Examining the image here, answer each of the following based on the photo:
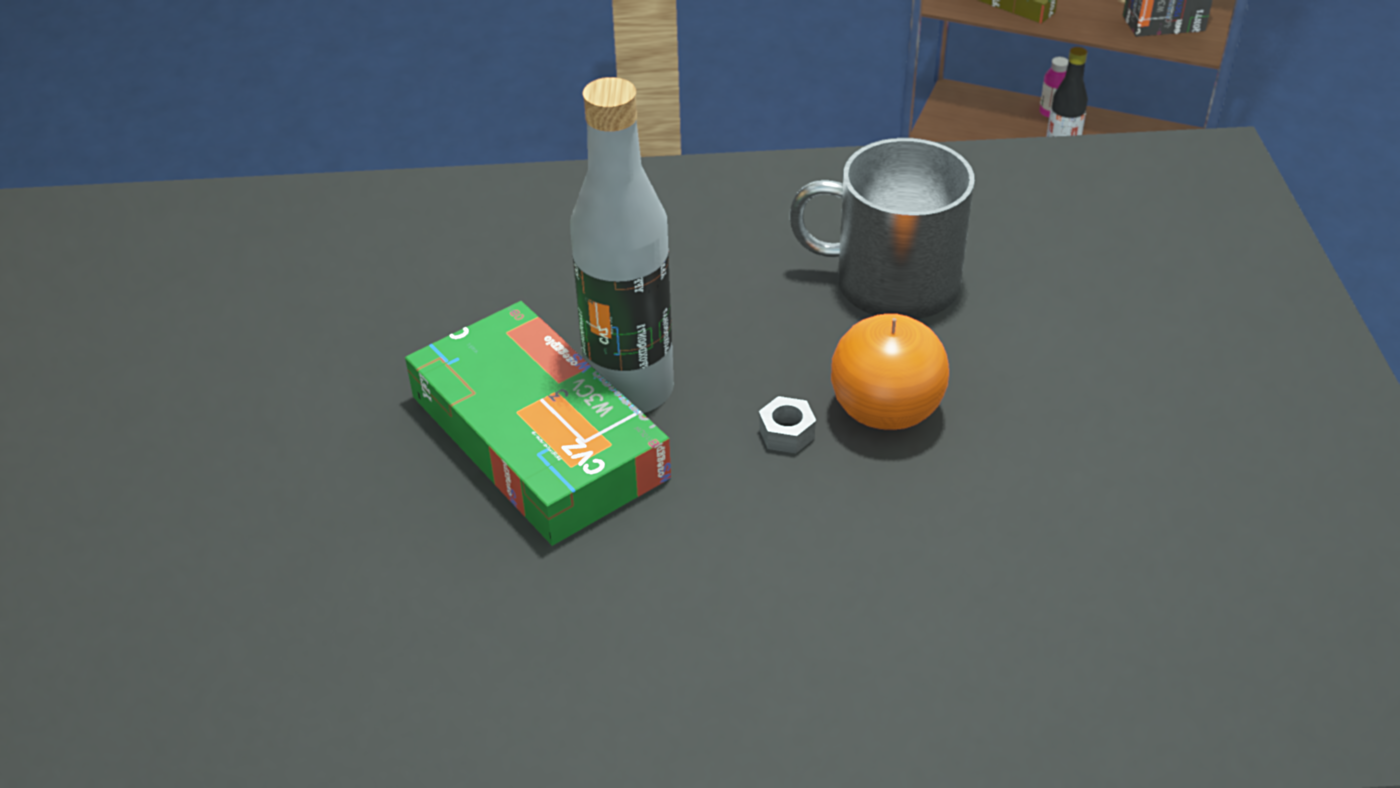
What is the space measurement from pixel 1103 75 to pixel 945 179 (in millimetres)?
2072

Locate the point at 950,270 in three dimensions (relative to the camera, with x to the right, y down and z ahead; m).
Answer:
(0.174, -0.086, 1.072)

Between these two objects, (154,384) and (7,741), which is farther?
(154,384)

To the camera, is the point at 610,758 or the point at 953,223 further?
the point at 953,223

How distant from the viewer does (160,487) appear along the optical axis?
985 millimetres

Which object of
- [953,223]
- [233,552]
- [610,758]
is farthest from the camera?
[953,223]

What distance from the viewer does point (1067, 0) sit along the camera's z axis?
267.5 cm

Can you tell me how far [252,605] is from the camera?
91.4 cm

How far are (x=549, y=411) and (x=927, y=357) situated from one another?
240 mm

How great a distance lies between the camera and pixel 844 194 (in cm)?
106.0

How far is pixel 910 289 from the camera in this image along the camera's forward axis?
1069 millimetres

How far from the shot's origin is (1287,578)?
915 mm

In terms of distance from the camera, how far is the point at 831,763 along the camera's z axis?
0.829m

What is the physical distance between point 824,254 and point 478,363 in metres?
0.268

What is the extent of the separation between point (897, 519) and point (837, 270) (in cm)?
24.4

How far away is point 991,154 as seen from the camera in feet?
4.040

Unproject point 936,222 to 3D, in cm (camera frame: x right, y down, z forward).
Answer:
(15.8, -11.5, 103.2)
